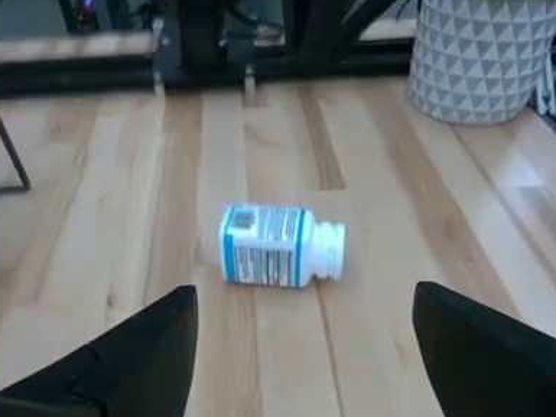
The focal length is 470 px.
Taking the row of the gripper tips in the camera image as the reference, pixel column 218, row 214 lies above it.
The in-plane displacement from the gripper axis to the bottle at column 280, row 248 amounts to 0.2 cm to the right and 6.5 cm down.
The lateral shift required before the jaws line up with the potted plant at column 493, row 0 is 19.1 cm to the right.
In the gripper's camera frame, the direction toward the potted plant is up.
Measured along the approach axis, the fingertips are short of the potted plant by 35.3 cm.
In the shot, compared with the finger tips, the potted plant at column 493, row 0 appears higher.
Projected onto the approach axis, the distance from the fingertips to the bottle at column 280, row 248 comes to 18.7 cm.
